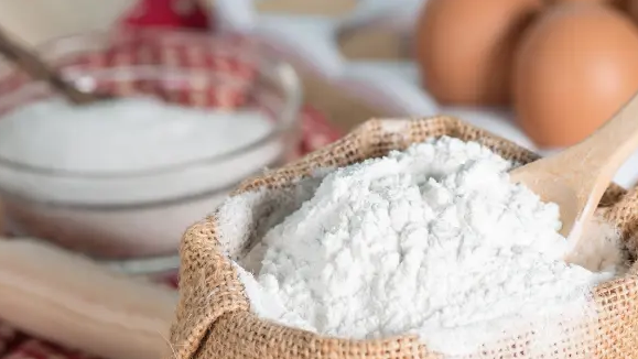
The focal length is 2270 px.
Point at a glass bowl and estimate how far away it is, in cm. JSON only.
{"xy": [120, 193], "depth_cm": 73.4}
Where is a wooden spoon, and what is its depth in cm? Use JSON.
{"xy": [637, 123], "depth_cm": 58.4}
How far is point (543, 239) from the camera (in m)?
0.56
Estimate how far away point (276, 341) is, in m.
0.53
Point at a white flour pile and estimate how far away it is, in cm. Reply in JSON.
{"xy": [425, 252], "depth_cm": 54.5}
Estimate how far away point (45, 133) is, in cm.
77.1
